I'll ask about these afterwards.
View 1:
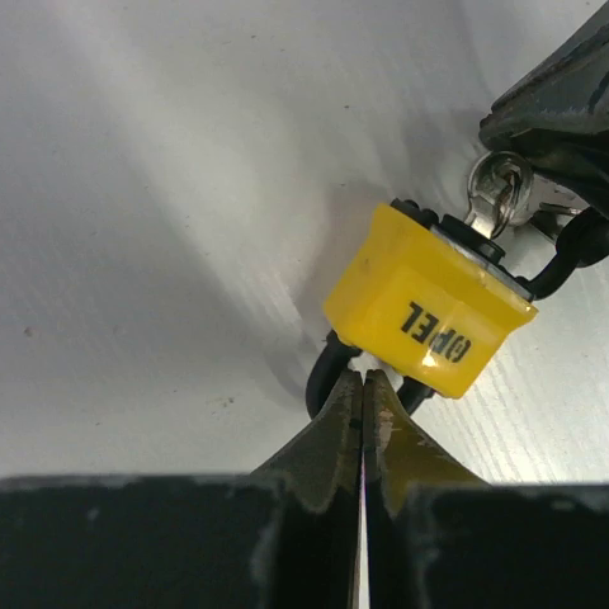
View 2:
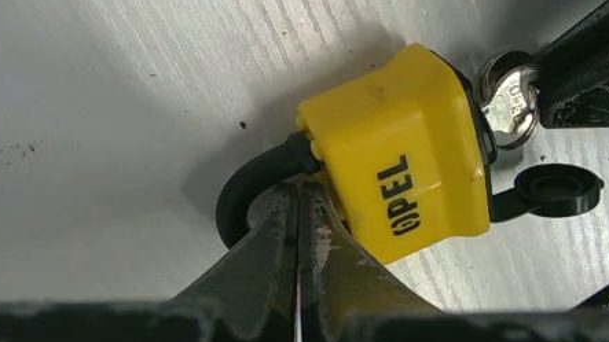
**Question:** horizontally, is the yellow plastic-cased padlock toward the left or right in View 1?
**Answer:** right

